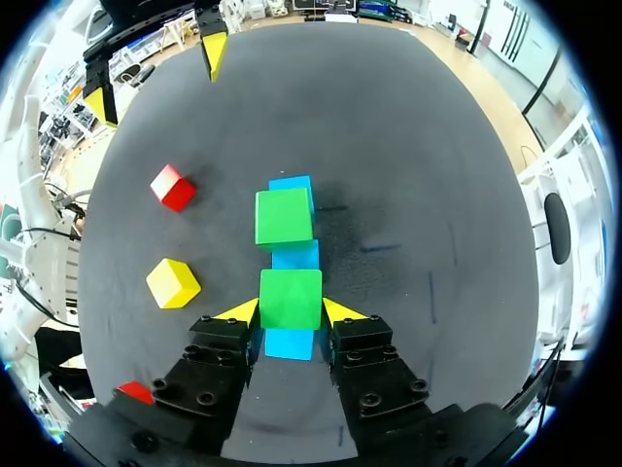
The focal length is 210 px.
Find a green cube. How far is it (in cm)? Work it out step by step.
Pixel: (291, 295)
Edges: (258, 299), (322, 300)
Size in the image = √((322 − 258)² + (300 − 299)²) = 64 px
True size ≈ 2.8 cm
Depth = focal length × true size / size in the image = 210 × 2.8 / 64 = 9.2 cm
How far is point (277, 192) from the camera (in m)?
0.11
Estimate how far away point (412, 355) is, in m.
0.12
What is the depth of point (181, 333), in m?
0.15
